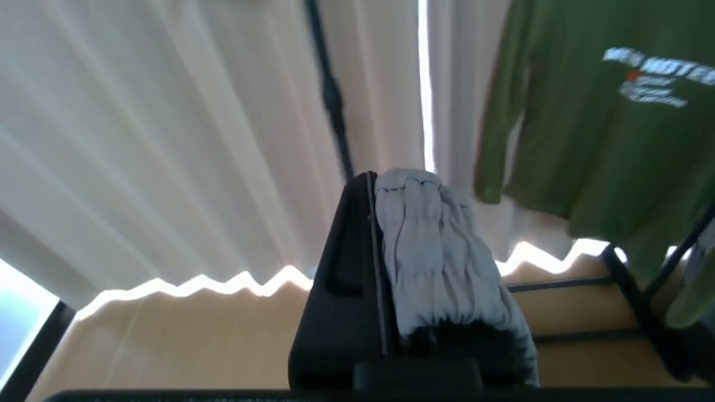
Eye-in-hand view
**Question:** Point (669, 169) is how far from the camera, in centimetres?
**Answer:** ~60.2 cm.

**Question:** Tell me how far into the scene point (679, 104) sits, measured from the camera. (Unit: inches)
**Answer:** ~21.5 in.

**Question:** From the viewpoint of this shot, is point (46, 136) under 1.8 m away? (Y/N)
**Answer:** Y.

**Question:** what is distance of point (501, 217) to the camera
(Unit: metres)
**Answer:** ~1.083 m.

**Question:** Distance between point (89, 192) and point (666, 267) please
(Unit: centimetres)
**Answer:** ~159.7 cm.

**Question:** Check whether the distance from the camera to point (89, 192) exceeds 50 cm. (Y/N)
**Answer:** Y.

